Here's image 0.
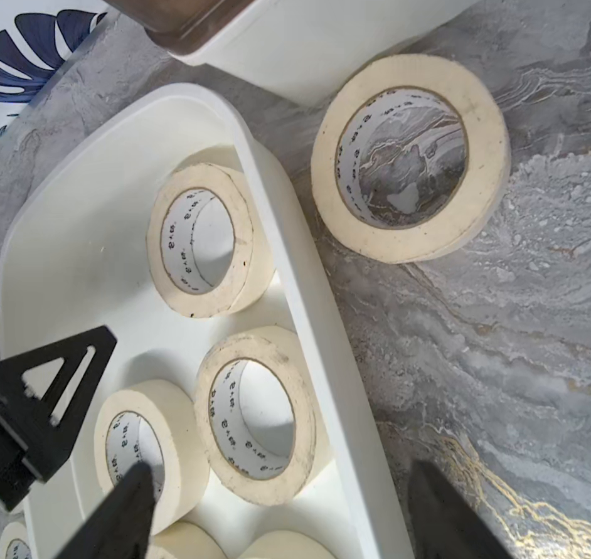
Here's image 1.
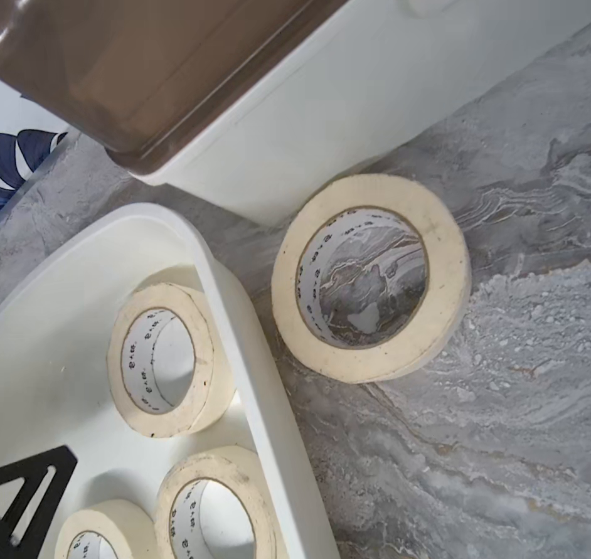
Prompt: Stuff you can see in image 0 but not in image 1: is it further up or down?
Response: down

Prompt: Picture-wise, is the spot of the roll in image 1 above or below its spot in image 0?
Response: below

